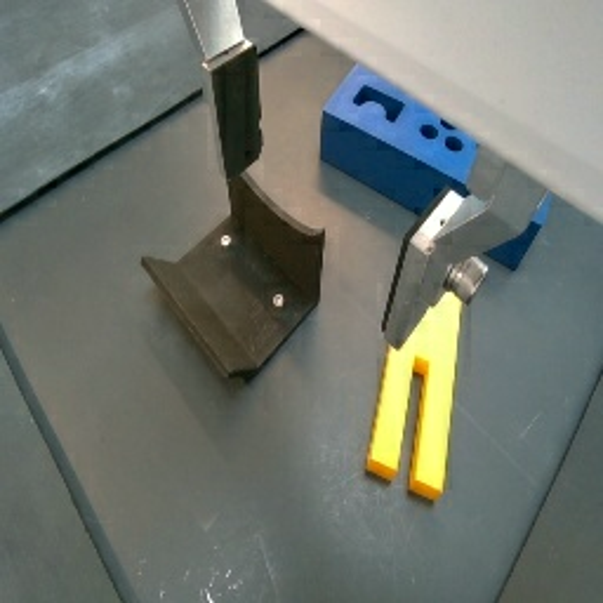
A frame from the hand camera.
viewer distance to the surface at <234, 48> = 140 millimeters.
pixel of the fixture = <236, 295>
